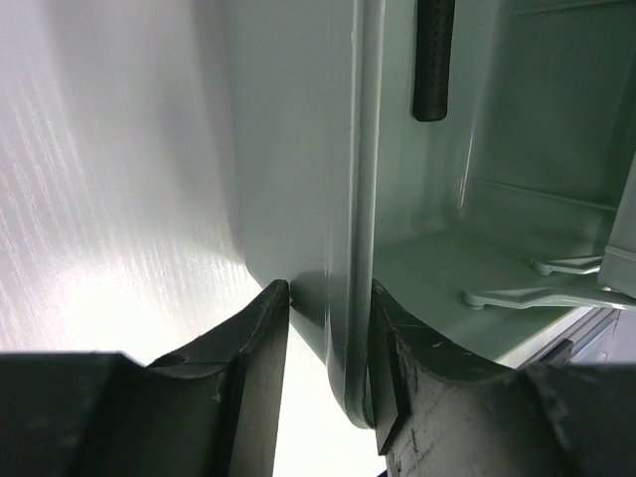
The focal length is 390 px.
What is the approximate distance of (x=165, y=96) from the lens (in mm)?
160

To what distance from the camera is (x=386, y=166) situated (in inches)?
9.33

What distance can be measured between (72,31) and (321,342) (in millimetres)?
139

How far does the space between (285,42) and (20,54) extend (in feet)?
0.302

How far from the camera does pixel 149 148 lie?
0.534 ft

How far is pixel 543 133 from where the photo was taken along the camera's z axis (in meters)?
0.245

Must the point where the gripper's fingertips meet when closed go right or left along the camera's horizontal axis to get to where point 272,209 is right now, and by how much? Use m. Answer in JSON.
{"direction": "left", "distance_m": 0.020}

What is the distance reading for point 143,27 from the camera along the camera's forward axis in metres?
0.148

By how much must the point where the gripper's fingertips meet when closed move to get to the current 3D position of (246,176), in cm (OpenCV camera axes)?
(-3.5, -4.7, 2.5)

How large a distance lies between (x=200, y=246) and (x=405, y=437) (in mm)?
147

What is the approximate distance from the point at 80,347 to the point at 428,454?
16.5cm

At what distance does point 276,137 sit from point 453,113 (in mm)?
168

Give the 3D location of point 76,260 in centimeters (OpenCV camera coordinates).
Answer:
(-10.2, 0.9, 15.9)

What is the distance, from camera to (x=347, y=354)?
11.1cm

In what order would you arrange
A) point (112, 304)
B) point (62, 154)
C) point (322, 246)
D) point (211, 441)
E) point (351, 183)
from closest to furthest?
point (211, 441) < point (351, 183) < point (322, 246) < point (62, 154) < point (112, 304)

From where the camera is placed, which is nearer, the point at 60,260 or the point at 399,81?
the point at 60,260

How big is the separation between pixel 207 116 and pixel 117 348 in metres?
0.115

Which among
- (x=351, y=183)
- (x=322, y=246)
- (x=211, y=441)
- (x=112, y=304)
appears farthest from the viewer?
(x=112, y=304)

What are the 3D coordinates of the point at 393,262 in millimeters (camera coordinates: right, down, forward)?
(42, 14, 236)

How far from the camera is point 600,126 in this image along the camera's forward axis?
219mm

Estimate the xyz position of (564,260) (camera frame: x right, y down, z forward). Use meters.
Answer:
(0.141, 0.013, 0.224)

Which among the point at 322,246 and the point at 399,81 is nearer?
the point at 322,246

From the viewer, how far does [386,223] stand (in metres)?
0.252

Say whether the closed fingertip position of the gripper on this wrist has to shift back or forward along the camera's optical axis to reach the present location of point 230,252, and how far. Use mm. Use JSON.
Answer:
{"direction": "forward", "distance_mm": 51}

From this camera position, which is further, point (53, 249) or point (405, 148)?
point (405, 148)

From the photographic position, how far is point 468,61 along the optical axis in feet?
0.822

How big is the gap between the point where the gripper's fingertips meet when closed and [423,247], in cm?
12.6
